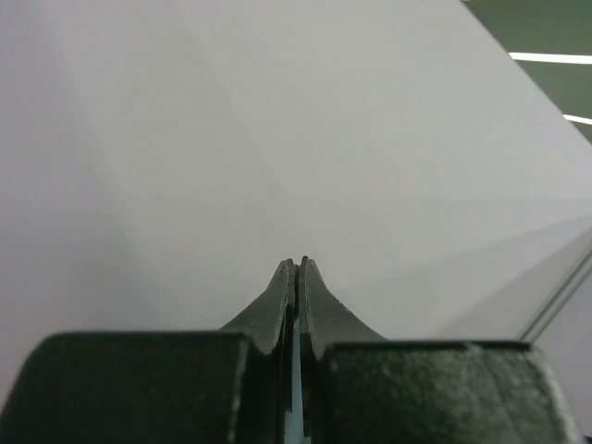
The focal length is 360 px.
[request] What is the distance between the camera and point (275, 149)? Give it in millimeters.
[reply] 430
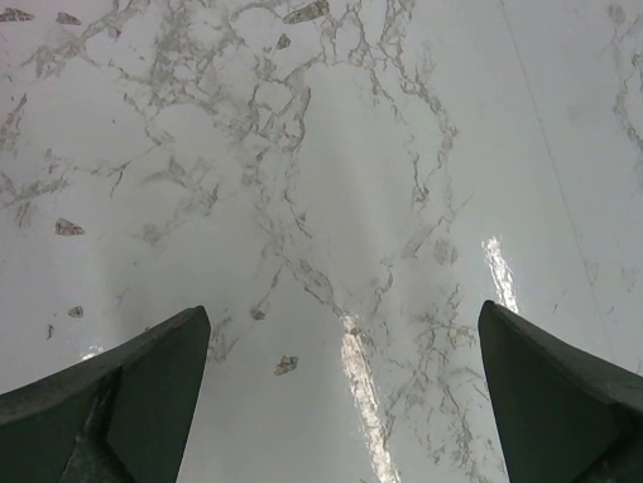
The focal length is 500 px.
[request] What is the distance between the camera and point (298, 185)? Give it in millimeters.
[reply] 227
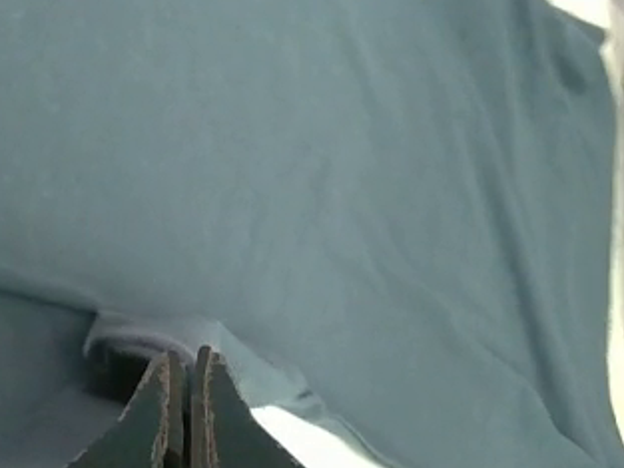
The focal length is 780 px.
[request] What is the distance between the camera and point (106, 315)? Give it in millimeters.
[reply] 297
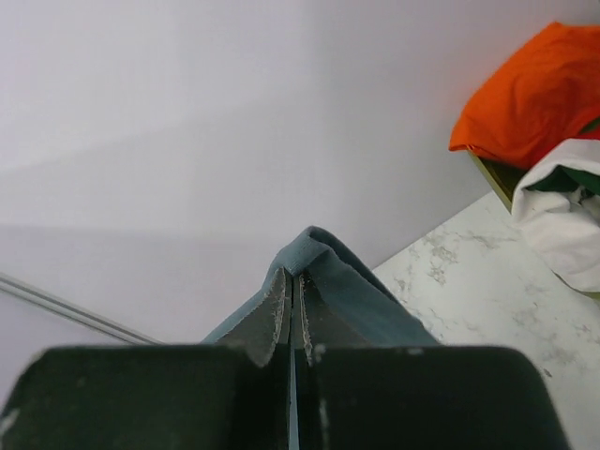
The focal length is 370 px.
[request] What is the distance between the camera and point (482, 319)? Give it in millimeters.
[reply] 576
